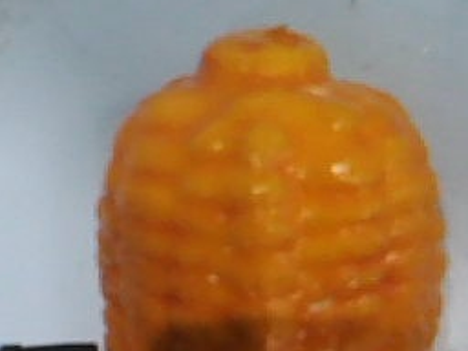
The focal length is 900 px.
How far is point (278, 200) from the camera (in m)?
0.104
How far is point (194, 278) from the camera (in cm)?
10.8
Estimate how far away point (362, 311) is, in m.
0.111
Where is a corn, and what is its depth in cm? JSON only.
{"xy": [273, 227], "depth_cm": 10.4}
